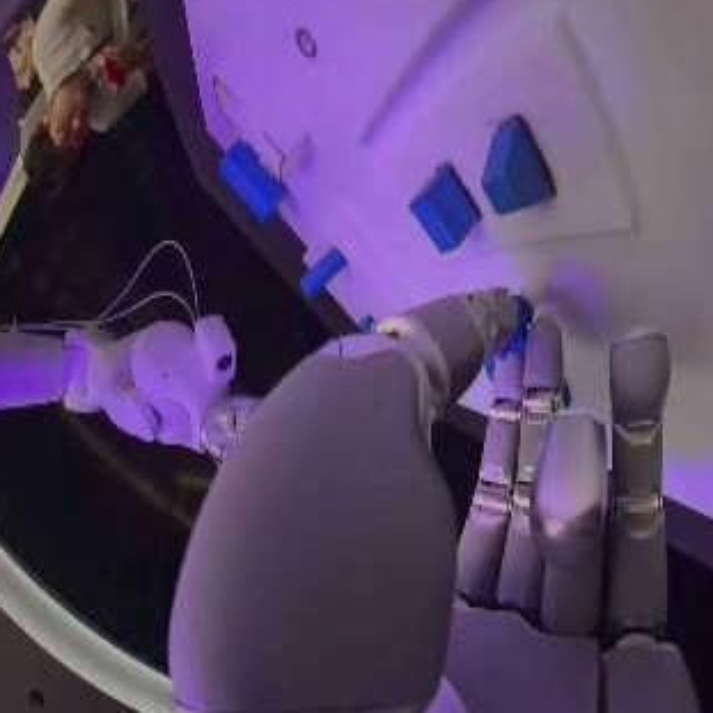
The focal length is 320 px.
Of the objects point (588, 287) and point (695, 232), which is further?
point (588, 287)

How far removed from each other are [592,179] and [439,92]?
0.055 metres

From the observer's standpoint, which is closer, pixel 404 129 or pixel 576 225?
pixel 576 225

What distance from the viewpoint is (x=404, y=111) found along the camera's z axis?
0.112 metres

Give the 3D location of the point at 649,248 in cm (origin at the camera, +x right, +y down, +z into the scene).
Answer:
(8.4, -3.1, 6.5)

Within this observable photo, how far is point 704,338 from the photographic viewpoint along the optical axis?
0.060 meters

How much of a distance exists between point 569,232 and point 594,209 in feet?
0.043

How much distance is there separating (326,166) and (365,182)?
38 mm

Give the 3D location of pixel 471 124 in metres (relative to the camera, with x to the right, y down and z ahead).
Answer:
(0.033, -0.061, 0.089)

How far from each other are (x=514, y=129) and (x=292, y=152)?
149 mm

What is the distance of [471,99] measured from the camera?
8.2 cm

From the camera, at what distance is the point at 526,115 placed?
71mm

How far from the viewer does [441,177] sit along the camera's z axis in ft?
0.351

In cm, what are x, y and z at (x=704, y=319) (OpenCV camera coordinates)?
(10.5, -1.6, 5.8)

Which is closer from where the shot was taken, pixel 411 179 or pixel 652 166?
pixel 652 166

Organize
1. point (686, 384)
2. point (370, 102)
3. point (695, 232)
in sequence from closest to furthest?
point (695, 232), point (686, 384), point (370, 102)

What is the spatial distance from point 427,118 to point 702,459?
17.2cm

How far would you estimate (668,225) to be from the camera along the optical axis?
0.057 meters

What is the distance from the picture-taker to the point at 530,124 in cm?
7.1

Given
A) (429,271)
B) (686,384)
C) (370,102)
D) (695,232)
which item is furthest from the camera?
(429,271)

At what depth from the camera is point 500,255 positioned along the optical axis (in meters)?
0.125

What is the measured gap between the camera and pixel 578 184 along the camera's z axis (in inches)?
2.76

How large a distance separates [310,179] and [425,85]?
142mm
